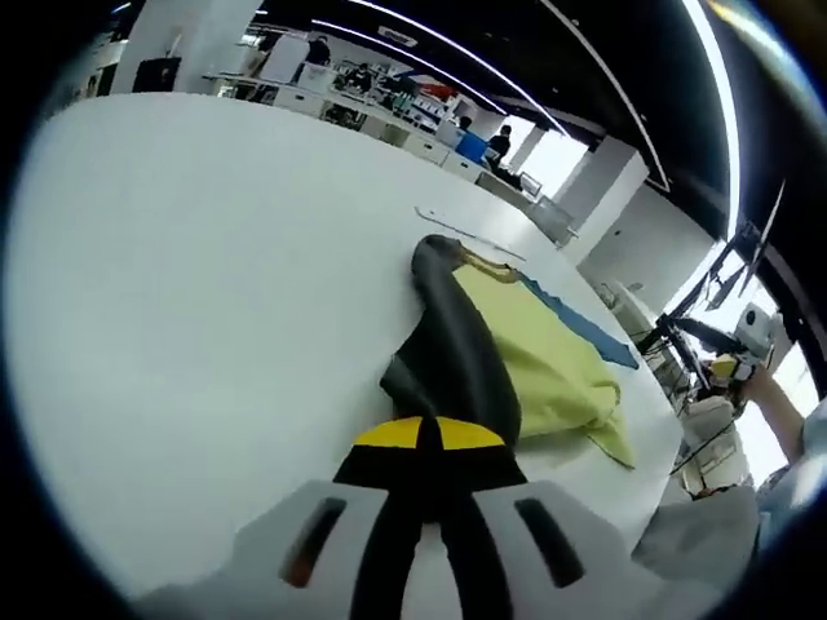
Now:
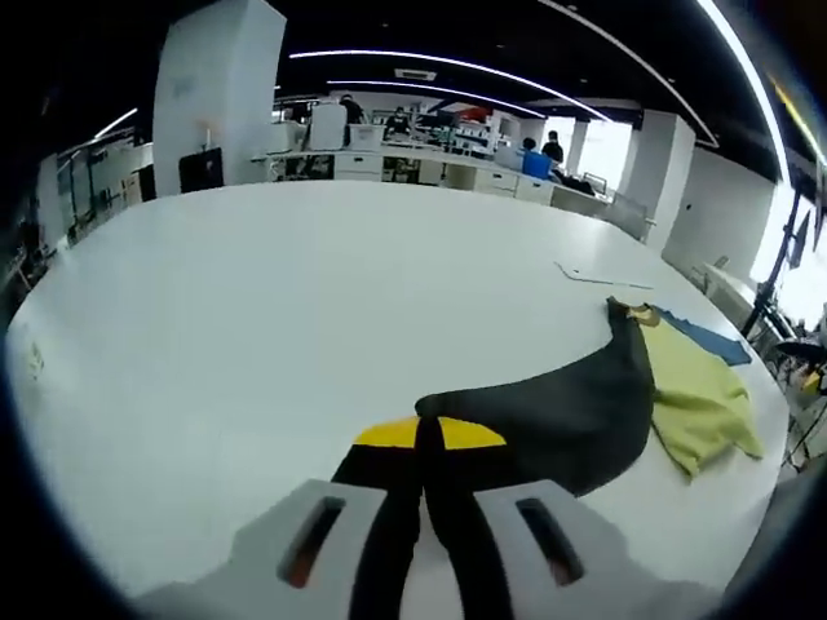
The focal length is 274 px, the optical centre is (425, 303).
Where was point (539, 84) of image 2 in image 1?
[511, 81]
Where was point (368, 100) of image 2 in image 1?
[343, 49]
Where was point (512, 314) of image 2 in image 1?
[319, 213]
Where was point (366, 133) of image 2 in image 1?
[317, 74]
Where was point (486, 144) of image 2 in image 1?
[438, 121]
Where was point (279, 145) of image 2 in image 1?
[233, 67]
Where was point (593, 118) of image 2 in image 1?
[553, 128]
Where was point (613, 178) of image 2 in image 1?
[550, 187]
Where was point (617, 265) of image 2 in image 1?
[494, 231]
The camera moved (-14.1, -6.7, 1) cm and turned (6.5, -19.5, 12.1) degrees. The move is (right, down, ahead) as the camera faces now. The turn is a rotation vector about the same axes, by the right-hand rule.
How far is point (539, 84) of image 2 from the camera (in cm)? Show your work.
In image 1: (511, 81)
Lens distortion: too large to triangulate
Depth: about 375.7 cm
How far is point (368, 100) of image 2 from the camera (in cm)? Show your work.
In image 1: (343, 49)
Lens distortion: too large to triangulate
Depth: about 534.0 cm
